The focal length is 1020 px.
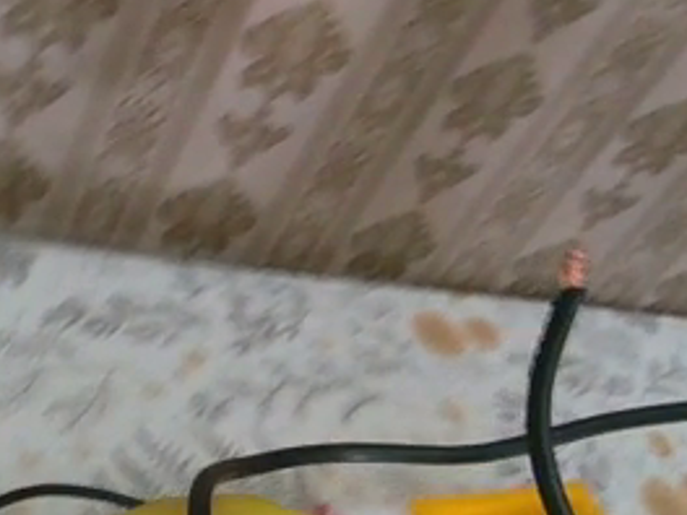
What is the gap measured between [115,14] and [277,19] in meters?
0.091

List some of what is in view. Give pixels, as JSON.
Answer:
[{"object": "thin black cable", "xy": [542, 368]}]

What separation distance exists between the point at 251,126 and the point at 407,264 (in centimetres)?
19.1

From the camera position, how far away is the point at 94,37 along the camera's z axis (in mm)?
533

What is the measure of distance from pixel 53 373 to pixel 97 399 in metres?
0.028

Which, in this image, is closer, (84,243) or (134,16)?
(134,16)

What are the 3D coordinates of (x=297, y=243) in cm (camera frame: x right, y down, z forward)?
(-3.3, -1.0, 70.0)

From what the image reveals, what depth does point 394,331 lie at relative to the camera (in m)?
0.703

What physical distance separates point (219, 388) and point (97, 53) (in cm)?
20.5

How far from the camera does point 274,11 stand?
555mm

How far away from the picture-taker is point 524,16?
60.7 cm

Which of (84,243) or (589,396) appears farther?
(589,396)

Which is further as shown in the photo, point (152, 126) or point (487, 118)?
point (487, 118)

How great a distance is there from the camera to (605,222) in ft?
2.542

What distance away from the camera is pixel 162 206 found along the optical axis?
25.21 inches

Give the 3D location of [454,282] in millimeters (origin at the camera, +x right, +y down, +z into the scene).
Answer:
(79, 17, 781)

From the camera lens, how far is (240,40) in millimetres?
562

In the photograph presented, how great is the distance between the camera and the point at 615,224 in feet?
2.563
